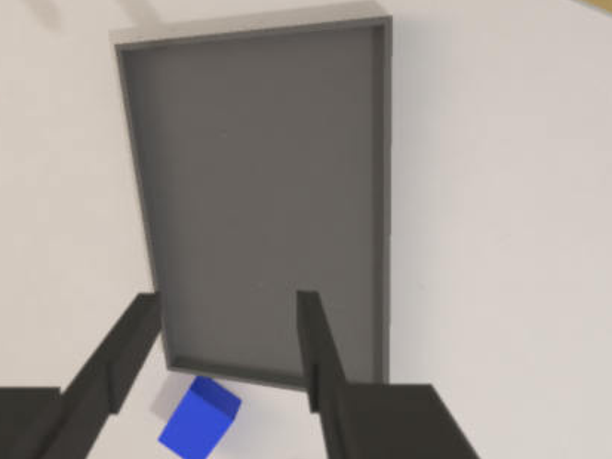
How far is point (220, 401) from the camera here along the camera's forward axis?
27.3cm

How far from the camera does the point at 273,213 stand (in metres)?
0.22

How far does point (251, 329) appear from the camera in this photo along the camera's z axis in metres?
0.26

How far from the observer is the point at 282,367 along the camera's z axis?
0.26 m

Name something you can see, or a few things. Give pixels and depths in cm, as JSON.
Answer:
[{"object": "block", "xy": [200, 421], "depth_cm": 27.4}, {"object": "tray", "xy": [265, 193], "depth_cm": 21.9}]

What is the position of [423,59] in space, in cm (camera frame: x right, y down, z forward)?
(5.2, -7.9, 18.2)

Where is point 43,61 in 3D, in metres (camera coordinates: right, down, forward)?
(-0.158, -0.100, 0.212)

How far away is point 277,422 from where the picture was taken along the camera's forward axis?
28.7 centimetres

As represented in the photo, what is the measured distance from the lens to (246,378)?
0.862 feet

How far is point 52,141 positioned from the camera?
0.762 ft

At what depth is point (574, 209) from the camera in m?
0.20
